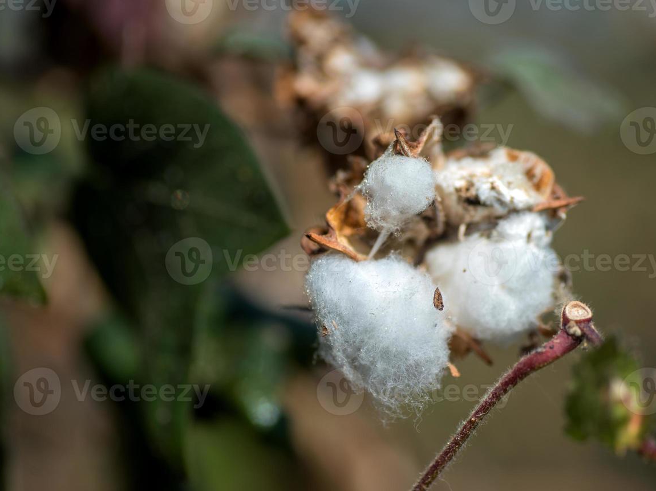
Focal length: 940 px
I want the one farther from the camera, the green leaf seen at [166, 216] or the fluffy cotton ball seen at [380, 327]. the green leaf
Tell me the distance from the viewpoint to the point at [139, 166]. around 0.237 meters
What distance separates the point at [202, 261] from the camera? around 0.220 meters
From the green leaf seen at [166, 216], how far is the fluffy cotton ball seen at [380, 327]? around 0.083 meters
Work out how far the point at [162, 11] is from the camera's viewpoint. around 0.284 meters
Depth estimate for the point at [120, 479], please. around 0.267 meters
